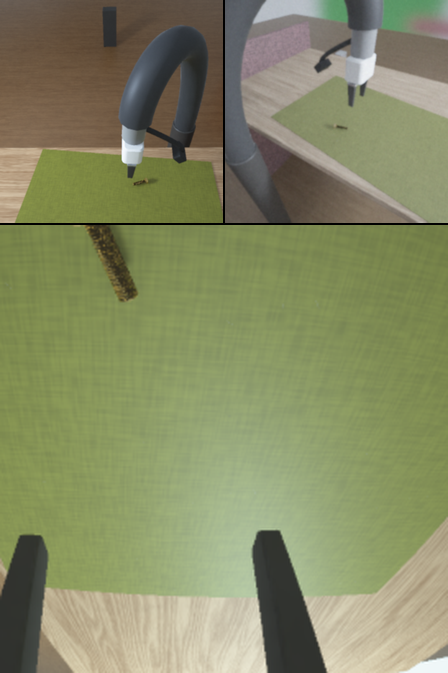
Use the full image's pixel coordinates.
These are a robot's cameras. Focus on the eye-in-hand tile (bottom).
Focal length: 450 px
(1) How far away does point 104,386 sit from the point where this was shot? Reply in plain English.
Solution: The range from the camera to point 104,386 is 245 mm.
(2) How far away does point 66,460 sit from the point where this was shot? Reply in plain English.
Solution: The range from the camera to point 66,460 is 288 mm.
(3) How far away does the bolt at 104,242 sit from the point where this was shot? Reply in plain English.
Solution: The range from the camera to the bolt at 104,242 is 170 mm.
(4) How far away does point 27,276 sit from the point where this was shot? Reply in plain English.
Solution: The range from the camera to point 27,276 is 189 mm.
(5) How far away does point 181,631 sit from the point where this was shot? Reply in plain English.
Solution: The range from the camera to point 181,631 is 549 mm.
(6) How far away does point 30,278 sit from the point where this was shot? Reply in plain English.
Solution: The range from the camera to point 30,278 is 190 mm.
